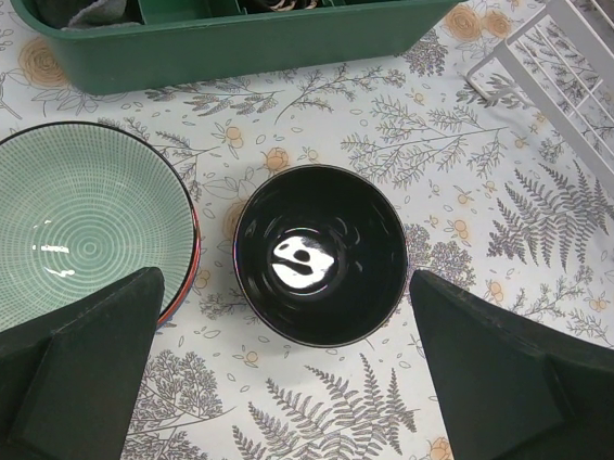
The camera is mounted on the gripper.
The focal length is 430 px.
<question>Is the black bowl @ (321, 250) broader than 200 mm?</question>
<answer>no</answer>
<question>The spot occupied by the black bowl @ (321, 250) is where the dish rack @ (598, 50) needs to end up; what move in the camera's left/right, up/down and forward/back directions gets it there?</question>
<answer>left 189 mm / down 137 mm / forward 15 mm</answer>
